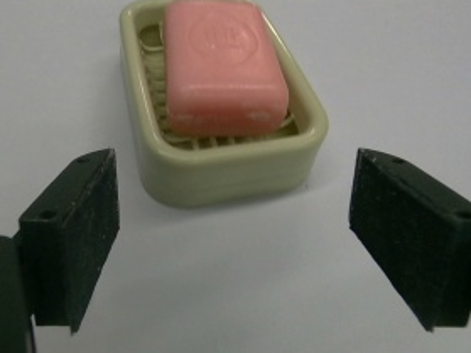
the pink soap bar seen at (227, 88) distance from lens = 15.4 cm
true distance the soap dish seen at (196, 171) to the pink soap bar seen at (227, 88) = 3.7 cm
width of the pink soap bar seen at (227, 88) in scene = 5.0 cm
